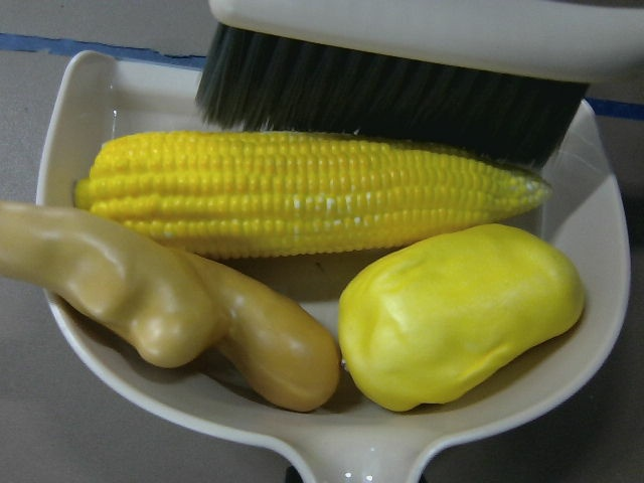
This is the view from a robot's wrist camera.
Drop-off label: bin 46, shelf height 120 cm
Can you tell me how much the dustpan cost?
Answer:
I can't tell what the dustpan cost from this view.
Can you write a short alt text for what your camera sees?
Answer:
A pale dustpan holds an ear of corn, a knobbly tan root-like item and a lumpy yellow item, with a brush resting at its top edge.
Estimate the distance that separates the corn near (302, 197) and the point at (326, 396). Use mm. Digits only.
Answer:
70
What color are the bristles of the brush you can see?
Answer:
The bristles are dark, a blackish green-gray.
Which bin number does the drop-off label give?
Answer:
The label gives bin 46.
